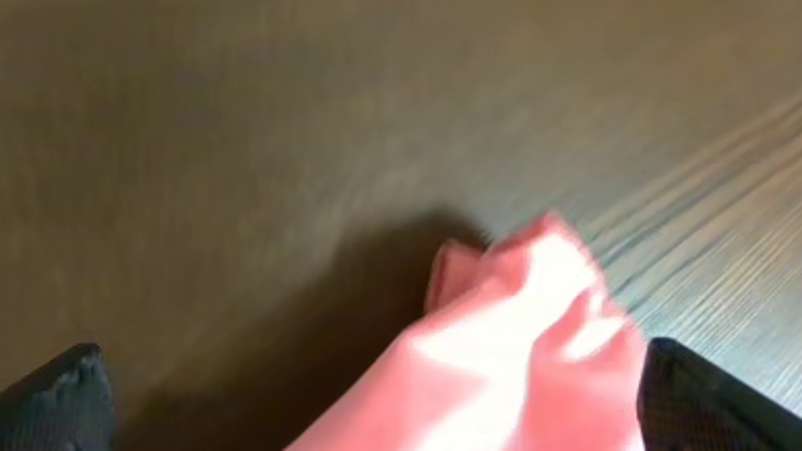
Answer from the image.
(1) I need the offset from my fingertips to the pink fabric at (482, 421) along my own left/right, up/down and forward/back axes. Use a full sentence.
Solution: The gripper-frame move from the fingertips to the pink fabric is 2.6 centimetres to the right, 6.4 centimetres down and 4.8 centimetres forward.
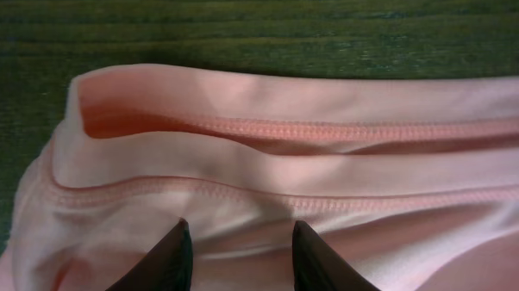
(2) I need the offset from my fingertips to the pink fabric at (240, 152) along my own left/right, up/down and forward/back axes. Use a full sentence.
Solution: The gripper-frame move from the fingertips to the pink fabric is 0.0 centimetres to the left, 2.7 centimetres up and 1.0 centimetres forward.
